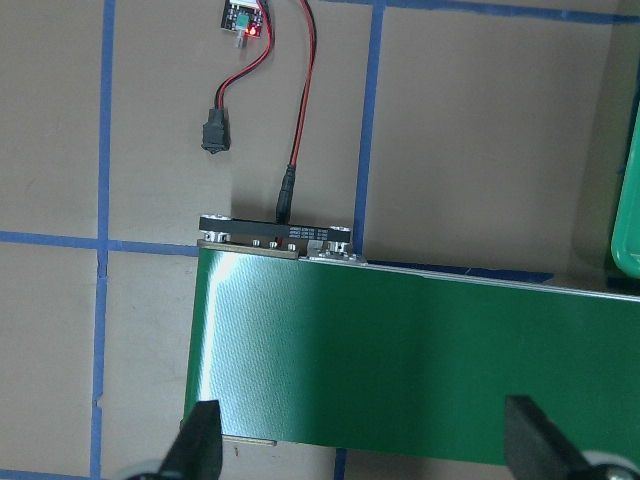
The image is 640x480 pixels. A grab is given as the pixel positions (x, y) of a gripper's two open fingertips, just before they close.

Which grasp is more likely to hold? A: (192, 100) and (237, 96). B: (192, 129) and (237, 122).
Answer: B

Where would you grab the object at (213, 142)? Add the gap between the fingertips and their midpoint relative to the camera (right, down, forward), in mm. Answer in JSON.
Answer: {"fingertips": [[194, 132], [239, 131]], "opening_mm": 41, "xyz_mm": [-96, -100, 420]}

